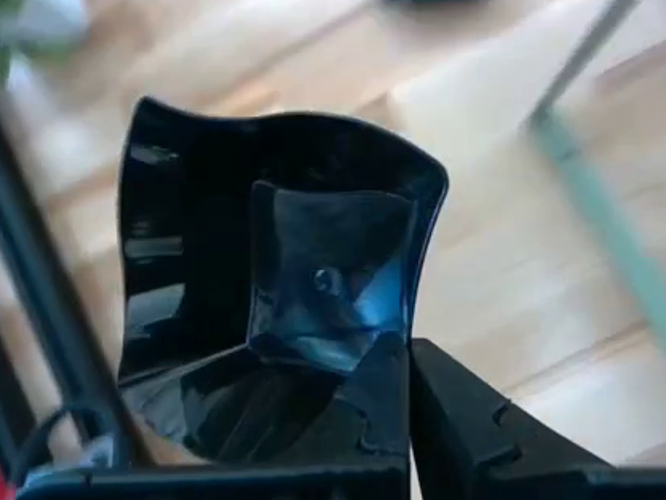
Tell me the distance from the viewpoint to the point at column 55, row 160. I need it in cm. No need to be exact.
31
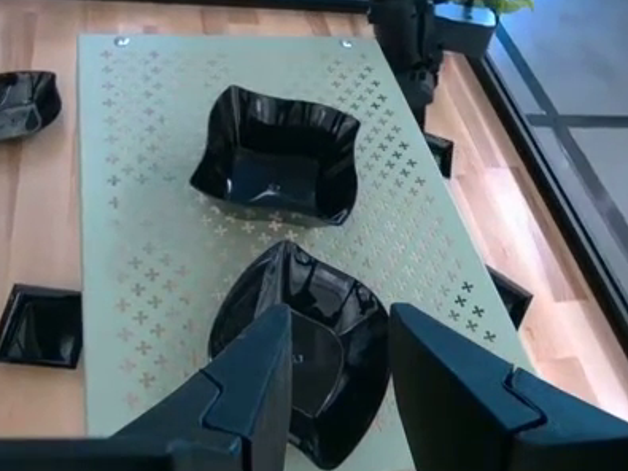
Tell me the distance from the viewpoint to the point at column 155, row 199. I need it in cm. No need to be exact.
30
